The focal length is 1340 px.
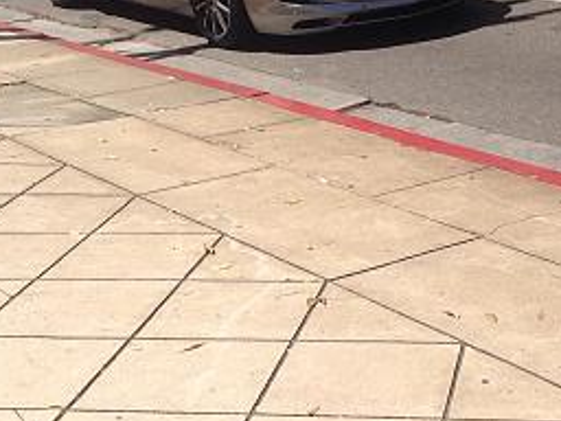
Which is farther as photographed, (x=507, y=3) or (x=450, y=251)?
(x=507, y=3)

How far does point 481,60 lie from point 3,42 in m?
3.60

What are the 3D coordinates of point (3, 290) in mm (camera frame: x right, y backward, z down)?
(-996, -5007, 288)

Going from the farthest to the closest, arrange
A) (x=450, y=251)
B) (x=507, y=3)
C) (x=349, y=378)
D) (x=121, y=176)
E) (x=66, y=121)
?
(x=507, y=3) > (x=66, y=121) > (x=121, y=176) > (x=450, y=251) > (x=349, y=378)

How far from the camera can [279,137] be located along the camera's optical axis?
23.0 ft

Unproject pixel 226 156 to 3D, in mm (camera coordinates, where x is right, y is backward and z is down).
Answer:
(-259, -6627, -264)

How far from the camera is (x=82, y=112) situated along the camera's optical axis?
25.4ft

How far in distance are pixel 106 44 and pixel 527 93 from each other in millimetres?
3638

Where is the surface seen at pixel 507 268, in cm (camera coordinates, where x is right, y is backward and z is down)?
(83, -485, 21)

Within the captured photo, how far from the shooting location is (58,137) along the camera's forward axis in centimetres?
720

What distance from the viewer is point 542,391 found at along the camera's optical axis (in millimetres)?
3861

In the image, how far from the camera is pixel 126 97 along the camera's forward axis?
8131 millimetres

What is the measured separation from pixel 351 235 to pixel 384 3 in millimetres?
4304

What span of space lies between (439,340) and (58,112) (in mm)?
4052

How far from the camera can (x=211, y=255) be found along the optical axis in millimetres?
5201

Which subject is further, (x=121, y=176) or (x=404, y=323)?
(x=121, y=176)

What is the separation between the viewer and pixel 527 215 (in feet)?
17.9

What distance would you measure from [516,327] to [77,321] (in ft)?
4.88

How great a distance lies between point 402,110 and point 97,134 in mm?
1768

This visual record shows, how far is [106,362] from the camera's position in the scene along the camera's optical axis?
431 cm

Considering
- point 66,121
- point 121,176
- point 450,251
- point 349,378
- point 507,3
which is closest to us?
point 349,378

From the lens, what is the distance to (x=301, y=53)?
9553 millimetres

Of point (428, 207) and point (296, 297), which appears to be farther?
point (428, 207)
